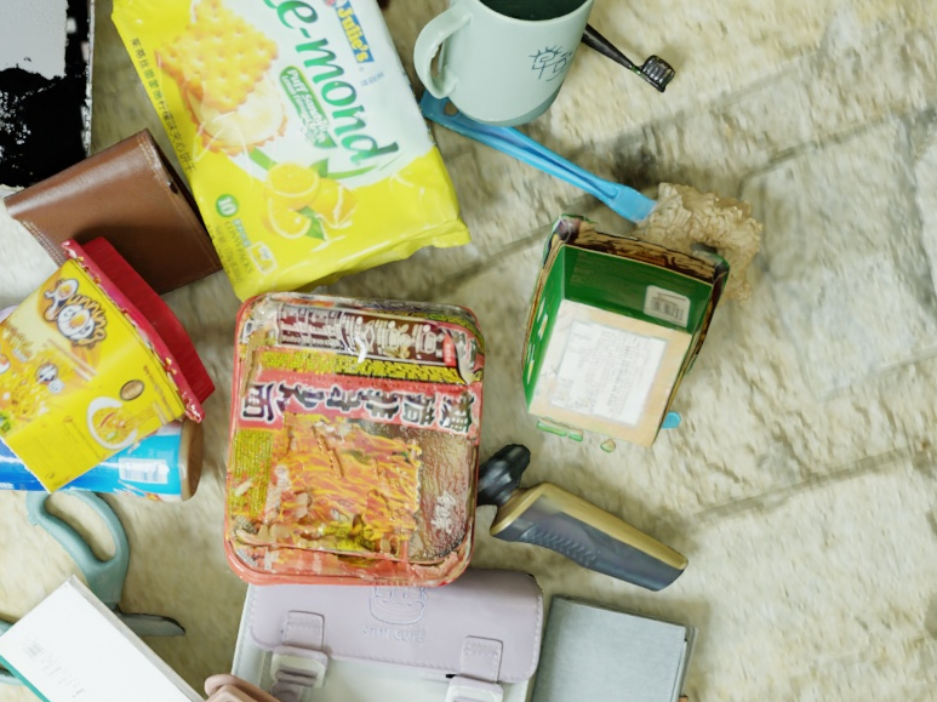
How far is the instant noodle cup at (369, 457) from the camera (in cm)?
73.0
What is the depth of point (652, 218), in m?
0.72
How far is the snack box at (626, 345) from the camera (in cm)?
69.5
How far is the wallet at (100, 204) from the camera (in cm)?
71.9
